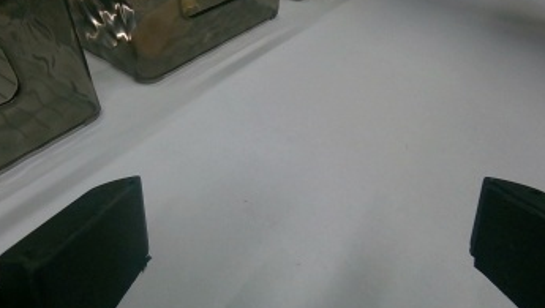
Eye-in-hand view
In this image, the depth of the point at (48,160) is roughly 6.6 in.
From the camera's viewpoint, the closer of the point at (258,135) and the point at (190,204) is the point at (190,204).
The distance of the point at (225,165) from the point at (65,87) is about 3.4 in.
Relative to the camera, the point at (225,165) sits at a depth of 7.0 in.
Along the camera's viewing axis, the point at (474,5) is 15.1 in out.
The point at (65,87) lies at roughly 6.6 in from the camera.
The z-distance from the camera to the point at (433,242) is 6.2 in.
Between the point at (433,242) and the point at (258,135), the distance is 4.2 in.
